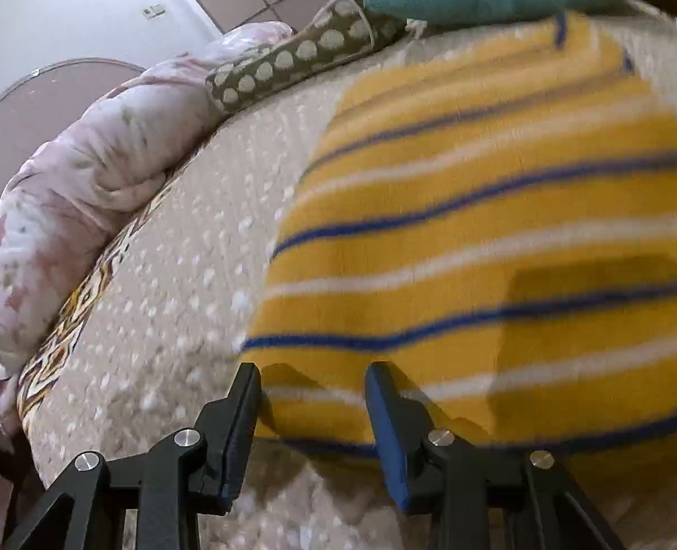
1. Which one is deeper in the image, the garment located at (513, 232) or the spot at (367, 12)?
The spot at (367, 12)
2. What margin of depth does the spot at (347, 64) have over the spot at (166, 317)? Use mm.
Approx. 245 millimetres
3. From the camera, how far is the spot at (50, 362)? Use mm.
Approx. 377 millimetres
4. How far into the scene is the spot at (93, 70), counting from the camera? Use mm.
Approx. 1231 millimetres
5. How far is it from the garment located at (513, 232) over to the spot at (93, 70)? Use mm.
Approx. 2047 millimetres
